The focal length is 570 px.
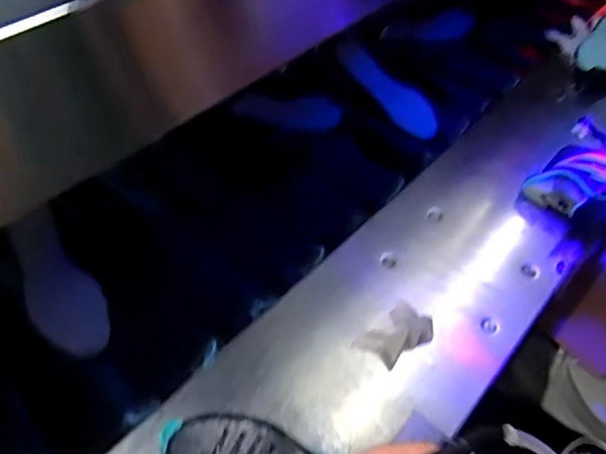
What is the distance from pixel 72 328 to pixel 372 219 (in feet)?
1.325

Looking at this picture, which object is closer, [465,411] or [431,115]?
[465,411]

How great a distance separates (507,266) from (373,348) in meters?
0.225

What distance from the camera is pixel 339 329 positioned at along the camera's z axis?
0.648 meters

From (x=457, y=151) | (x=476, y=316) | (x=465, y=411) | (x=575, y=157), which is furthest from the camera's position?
(x=457, y=151)

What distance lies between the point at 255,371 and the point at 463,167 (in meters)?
0.465

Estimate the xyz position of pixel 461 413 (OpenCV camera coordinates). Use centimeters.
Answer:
(16.4, 19.4, 58.8)

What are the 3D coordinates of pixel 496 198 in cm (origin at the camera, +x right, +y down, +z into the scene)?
(28.5, -4.3, 82.7)

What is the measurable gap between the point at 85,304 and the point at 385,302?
1.146 feet

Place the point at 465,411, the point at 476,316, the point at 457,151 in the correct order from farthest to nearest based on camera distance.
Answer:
the point at 457,151
the point at 476,316
the point at 465,411

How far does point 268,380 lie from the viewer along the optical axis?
602 mm

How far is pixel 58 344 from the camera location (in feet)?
2.077

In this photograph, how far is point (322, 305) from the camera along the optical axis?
26.46 inches

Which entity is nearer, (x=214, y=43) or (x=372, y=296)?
(x=372, y=296)

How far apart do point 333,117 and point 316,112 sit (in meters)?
0.029

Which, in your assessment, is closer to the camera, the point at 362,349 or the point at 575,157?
the point at 362,349

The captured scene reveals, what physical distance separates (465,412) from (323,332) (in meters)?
0.172

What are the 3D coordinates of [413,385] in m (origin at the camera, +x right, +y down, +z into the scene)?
(0.118, 0.169, 0.605)

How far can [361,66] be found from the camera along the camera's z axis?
3.193 feet

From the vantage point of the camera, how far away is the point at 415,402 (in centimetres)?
59.2

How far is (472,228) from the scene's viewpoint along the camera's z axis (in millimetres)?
794

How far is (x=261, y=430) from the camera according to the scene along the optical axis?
21.36 inches

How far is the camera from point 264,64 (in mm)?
1053
